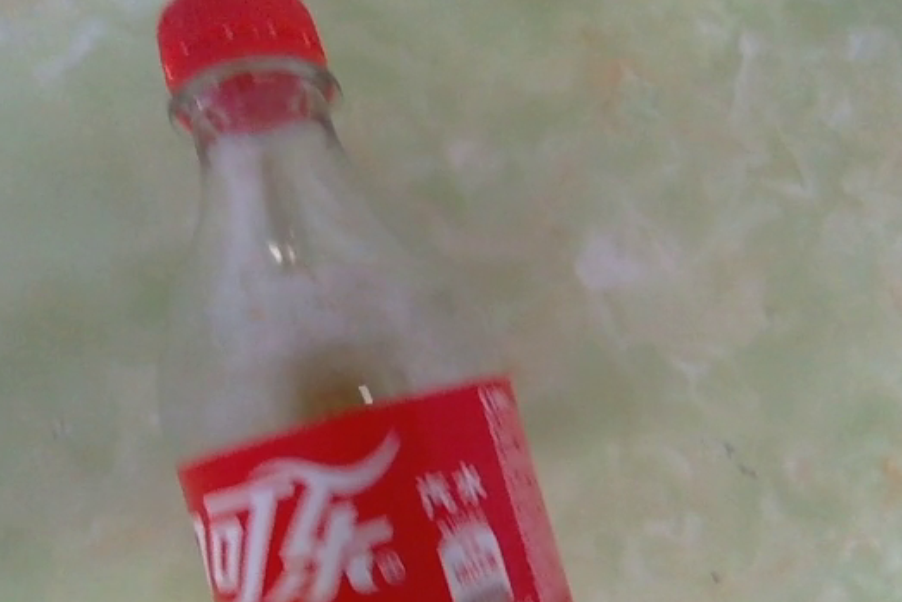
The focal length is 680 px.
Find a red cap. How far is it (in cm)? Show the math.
Position in the image: (207, 28)
Edges: (159, 44), (311, 18)
Apparent span = sqrt((311 - 159)^2 + (44 - 18)^2) = 154 px
Physical span ≈ 2.7 cm
Distance = focal length * physical span / apparent span = 680 * 2.7 / 154 = 11.9 cm
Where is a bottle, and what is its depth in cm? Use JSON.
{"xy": [342, 420], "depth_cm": 10.1}
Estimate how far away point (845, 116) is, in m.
0.207
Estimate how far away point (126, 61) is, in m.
0.155
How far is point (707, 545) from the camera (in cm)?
18.1
